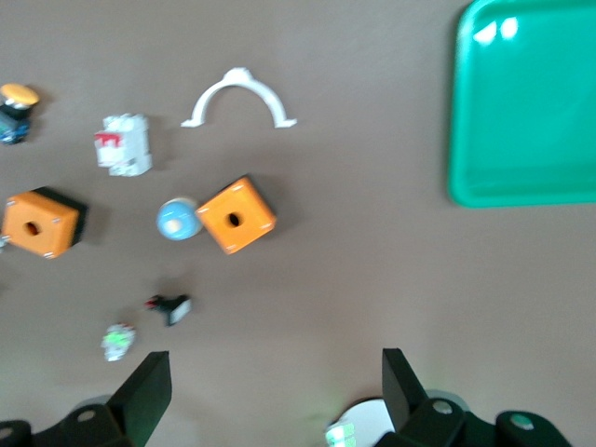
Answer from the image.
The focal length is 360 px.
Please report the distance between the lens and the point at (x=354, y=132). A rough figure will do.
50 centimetres
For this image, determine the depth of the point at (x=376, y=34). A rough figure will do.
46 centimetres
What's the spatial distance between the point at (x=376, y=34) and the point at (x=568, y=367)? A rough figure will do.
63 centimetres
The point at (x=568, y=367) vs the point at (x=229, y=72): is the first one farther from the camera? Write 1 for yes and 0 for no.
1
